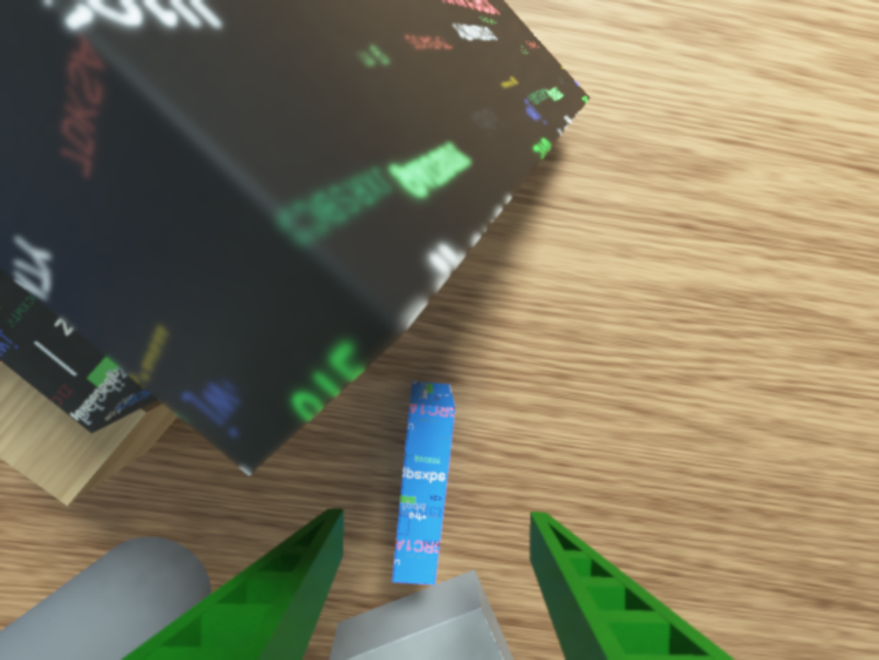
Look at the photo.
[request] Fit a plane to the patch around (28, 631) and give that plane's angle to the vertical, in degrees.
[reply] 6
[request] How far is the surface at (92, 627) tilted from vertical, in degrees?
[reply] 6
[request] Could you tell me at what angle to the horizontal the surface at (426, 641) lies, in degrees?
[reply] 0
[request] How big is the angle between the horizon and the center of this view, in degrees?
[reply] 81
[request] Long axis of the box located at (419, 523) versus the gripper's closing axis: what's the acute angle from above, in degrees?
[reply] 85
